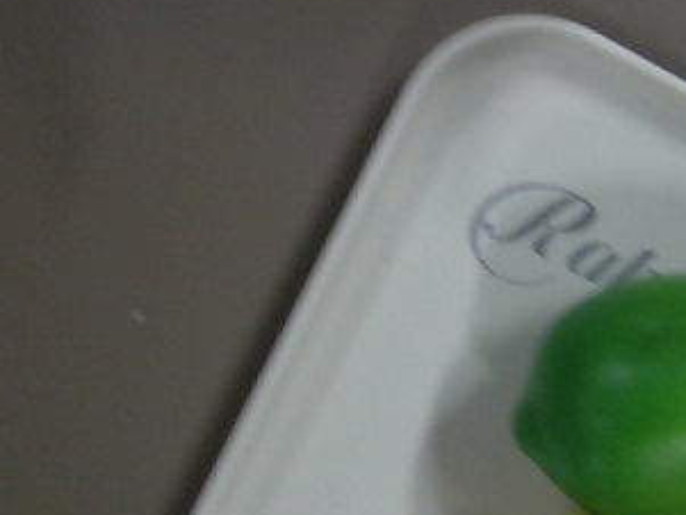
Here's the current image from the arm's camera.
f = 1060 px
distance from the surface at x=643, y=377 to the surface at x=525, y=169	0.058 m
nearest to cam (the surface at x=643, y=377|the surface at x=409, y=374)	the surface at x=643, y=377
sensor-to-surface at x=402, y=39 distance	0.253 m
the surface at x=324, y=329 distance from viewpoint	0.261 m
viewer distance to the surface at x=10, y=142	0.260 m
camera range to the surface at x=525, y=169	0.254 m
